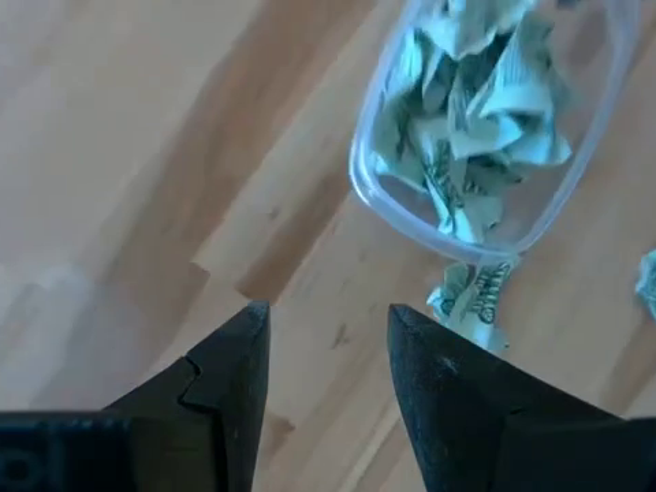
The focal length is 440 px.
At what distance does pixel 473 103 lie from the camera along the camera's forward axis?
0.640 feet

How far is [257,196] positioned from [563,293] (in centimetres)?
17.6

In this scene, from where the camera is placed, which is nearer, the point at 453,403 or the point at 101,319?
the point at 453,403

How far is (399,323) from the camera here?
100mm

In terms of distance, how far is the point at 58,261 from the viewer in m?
0.192

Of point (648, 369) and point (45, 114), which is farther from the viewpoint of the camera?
point (648, 369)

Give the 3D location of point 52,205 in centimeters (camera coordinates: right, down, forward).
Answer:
(-12.5, -1.8, 19.1)

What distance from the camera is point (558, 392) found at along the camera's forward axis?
0.067 metres

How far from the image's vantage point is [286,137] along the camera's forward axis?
0.710ft

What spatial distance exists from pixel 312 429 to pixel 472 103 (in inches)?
6.74

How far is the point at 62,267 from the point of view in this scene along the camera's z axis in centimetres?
19.3

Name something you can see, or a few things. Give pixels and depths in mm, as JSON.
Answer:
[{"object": "bin", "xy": [368, 178], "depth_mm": 207}]

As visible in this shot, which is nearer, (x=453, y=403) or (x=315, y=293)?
(x=453, y=403)

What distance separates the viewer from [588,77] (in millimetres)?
256

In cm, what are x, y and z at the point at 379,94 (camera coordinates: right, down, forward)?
(2.3, -6.8, 20.2)

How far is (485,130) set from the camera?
199 millimetres

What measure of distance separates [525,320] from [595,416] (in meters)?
0.201

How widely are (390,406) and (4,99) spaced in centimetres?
23.5
